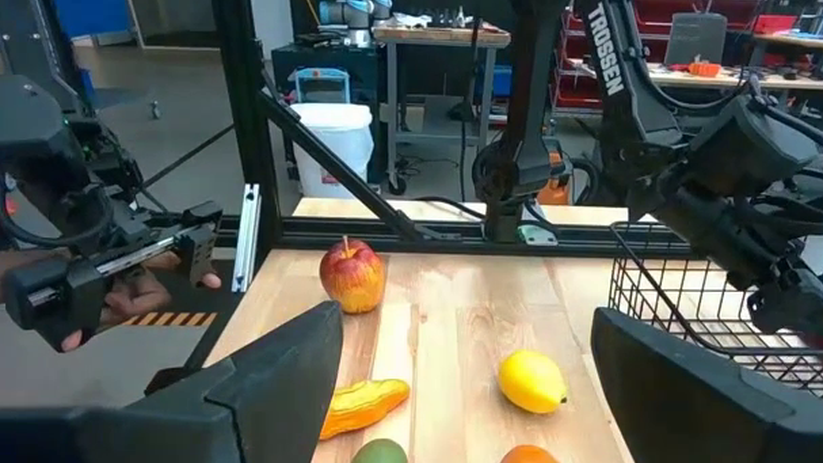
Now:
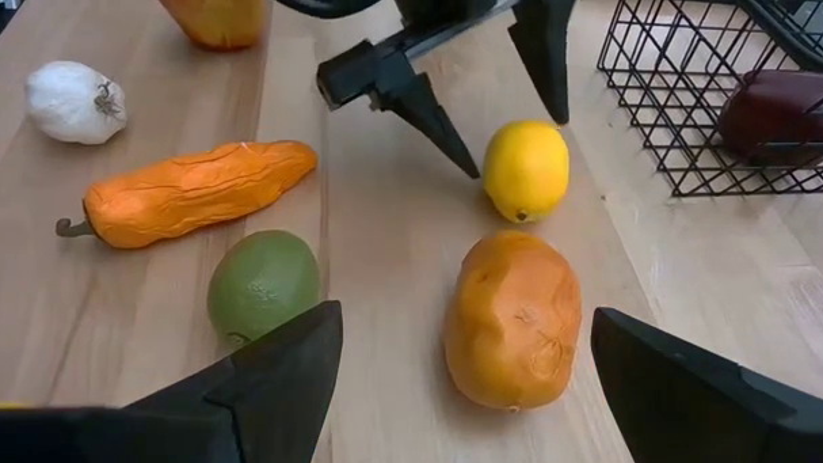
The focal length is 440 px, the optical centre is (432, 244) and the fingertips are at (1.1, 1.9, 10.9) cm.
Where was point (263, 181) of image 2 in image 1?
[377, 405]
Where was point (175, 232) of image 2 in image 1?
[326, 436]
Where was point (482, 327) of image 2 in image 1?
out of view
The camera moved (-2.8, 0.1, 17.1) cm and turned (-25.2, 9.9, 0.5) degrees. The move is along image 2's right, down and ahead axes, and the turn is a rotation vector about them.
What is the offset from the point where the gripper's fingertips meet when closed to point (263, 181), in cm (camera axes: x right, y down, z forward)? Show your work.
Same point in image 1: (377, 405)
Lens distortion: small
Without the rotation = (377, 405) rotated by (25.2, -9.9, -0.5) degrees = (302, 207)
Parallax in x = 302 - 263 = 39 px
Pixels from centre = 302 - 432 = -130 px
Depth = (focal length * move right - pixels from centre * move ahead) / parallax = (440 * (-2.8) - (-130) * 17.1) / 39 = (-1232 - (-2223)) / 39 = 991 / 39 = 25.4 cm
Right of the camera = (x - centre x) * depth / focal length = (263 - 432) * 25.4 / 440 = -9.8 cm
Down from the camera = (y - centre y) * depth / focal length = (181 - 244) * 25.4 / 440 = -3.6 cm
Offset = (right, down, depth) - fingertips = (-9.8, -3.6, 25.4) - (1.1, 1.9, 10.9) = (-10.9, -5.5, 14.5) cm
Between the fingers? no
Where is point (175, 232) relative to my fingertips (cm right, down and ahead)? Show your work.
Same point in image 1: (326, 436)
Lens distortion: small
Without the rotation = (326, 436) rotated by (25.2, -9.9, -0.5) degrees = (254, 237)
Parallax in x = 254 - 175 = 79 px
Pixels from centre = 254 - 432 = -178 px
Depth = (focal length * move right - pixels from centre * move ahead) / parallax = (440 * (-2.8) - (-178) * 17.1) / 79 = (-1232 - (-3043.8)) / 79 = 1811.8 / 79 = 22.9 cm
Right of the camera = (x - centre x) * depth / focal length = (175 - 432) * 22.9 / 440 = -13.4 cm
Down from the camera = (y - centre y) * depth / focal length = (232 - 244) * 22.9 / 440 = -0.6 cm
Offset = (right, down, depth) - fingertips = (-13.4, -0.6, 22.9) - (1.1, 1.9, 10.9) = (-14.5, -2.5, 12.0) cm
Between the fingers? no
